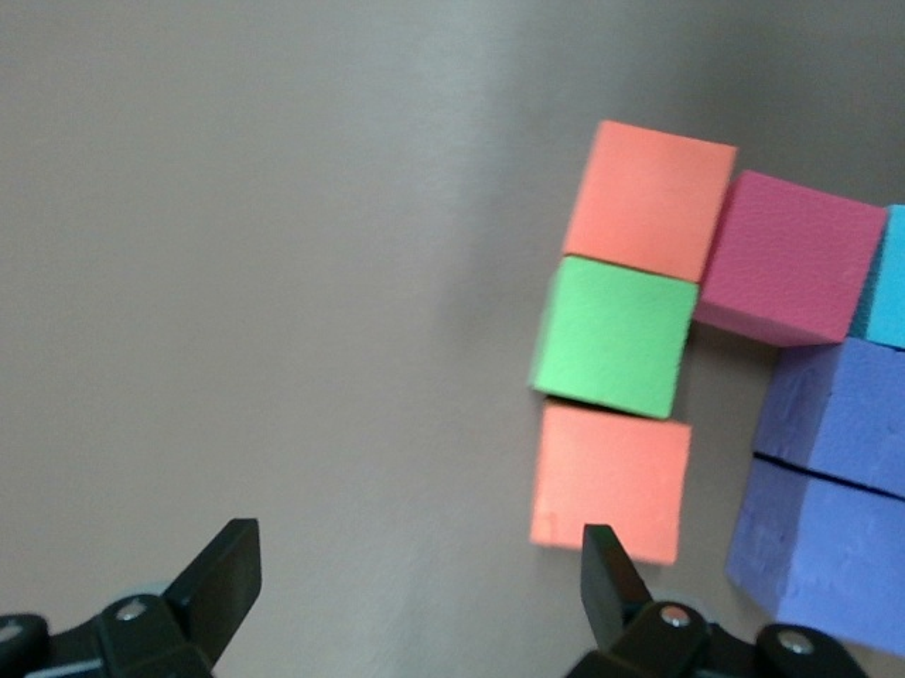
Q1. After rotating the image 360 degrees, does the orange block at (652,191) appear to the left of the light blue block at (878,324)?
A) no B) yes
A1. B

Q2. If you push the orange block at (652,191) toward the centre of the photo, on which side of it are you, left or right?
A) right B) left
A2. A

